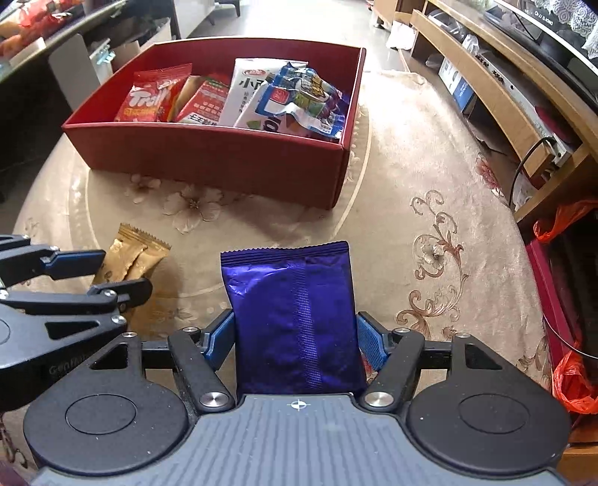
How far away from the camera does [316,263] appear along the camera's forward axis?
0.143 metres

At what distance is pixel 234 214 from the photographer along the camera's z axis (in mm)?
219

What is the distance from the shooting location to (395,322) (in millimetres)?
186

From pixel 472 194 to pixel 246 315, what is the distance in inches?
9.55

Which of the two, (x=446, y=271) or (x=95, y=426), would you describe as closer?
(x=95, y=426)

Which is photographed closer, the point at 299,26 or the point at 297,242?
the point at 297,242

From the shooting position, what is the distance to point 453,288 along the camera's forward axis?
19.6 centimetres

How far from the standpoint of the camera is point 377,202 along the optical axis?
0.744 ft

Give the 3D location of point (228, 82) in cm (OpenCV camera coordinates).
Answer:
(-8.1, -19.5, 27.1)

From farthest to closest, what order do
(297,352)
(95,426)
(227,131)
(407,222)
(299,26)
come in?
1. (299,26)
2. (407,222)
3. (227,131)
4. (297,352)
5. (95,426)

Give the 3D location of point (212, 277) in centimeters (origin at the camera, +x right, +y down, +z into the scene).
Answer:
(-6.3, 1.8, 19.7)

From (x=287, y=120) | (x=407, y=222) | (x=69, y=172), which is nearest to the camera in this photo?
(x=287, y=120)

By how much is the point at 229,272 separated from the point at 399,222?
0.147 m

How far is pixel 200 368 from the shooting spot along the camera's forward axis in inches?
2.69

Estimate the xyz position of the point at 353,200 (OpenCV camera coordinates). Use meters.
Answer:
(0.045, -0.043, 0.227)

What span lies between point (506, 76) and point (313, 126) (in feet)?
1.511

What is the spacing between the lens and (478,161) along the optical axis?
25.7 cm

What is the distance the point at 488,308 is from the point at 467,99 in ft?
1.959

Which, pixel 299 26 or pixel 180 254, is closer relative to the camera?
pixel 180 254

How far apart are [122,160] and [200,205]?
0.098 meters

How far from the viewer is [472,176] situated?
24.7 cm

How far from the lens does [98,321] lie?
95 millimetres

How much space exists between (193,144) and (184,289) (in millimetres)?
107
